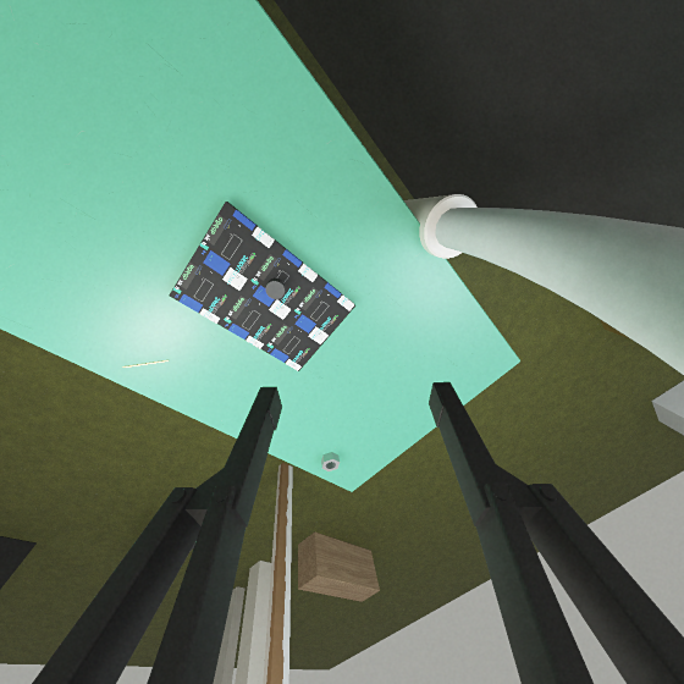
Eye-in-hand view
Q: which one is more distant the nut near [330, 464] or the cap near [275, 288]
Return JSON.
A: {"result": "nut"}
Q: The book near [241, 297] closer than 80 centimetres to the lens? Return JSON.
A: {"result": true}
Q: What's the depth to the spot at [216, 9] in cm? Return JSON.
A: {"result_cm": 25.9}
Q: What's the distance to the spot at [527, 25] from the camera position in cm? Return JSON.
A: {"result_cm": 33.1}
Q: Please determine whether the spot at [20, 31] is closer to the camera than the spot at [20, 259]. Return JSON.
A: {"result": true}
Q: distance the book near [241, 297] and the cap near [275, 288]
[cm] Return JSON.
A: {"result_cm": 6.0}
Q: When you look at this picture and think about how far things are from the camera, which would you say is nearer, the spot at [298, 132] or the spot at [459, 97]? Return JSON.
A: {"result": "spot at [298, 132]"}
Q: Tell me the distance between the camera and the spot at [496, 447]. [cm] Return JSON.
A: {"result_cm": 194.8}
